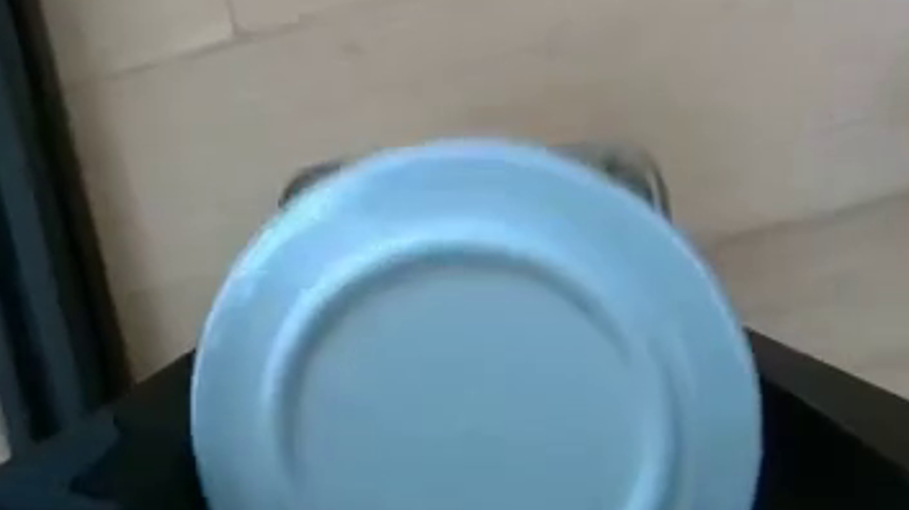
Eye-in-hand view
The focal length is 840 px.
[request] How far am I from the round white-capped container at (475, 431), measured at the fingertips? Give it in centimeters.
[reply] 5 centimeters
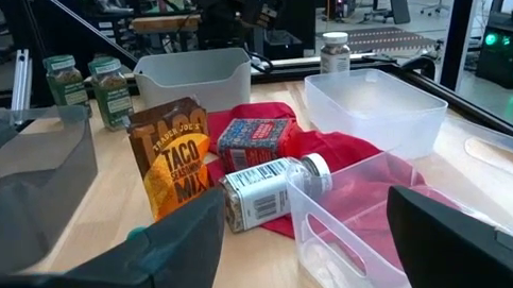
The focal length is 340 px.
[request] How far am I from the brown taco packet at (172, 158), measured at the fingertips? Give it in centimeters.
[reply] 21 centimeters
